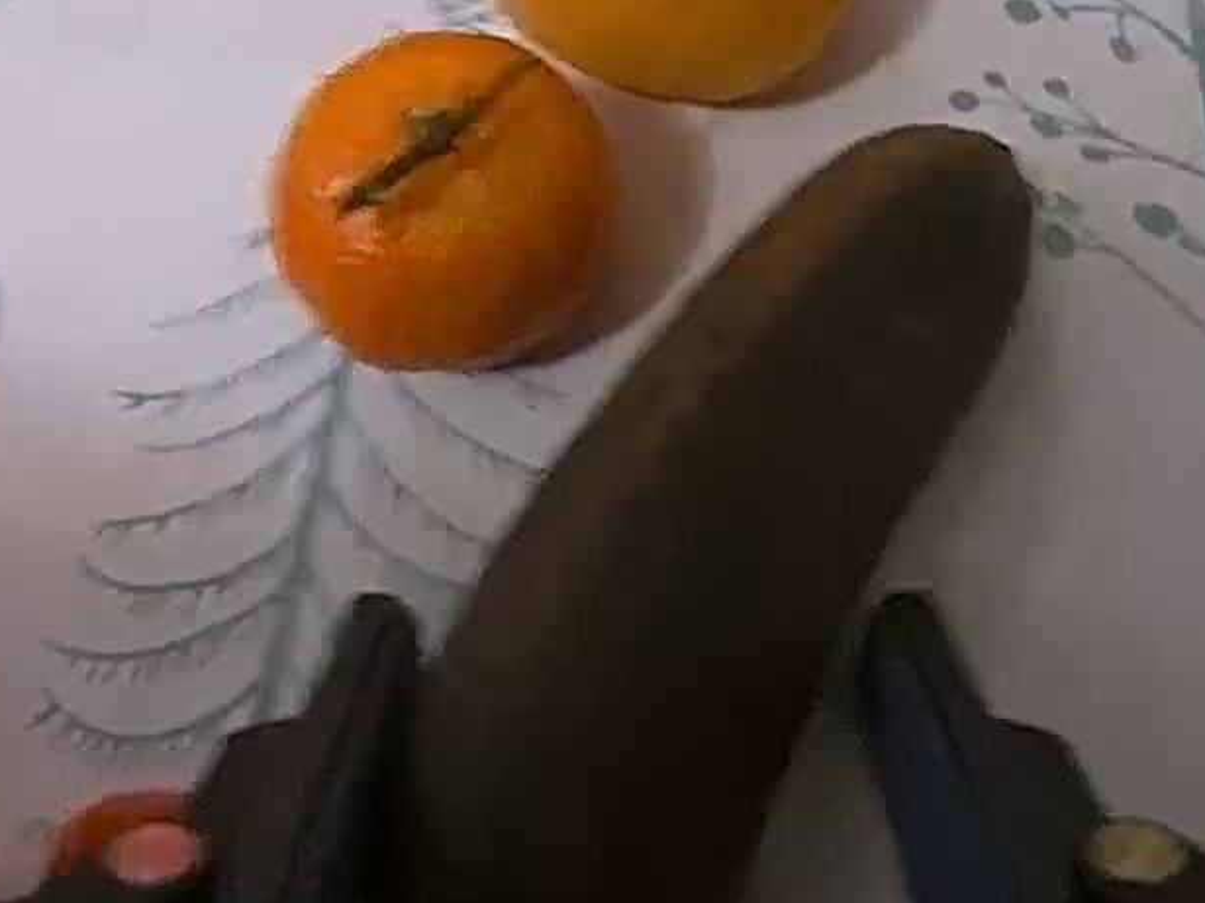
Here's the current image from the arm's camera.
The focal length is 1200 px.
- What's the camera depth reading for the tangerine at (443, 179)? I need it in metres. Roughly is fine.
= 0.12
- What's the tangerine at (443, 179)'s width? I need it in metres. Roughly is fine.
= 0.04
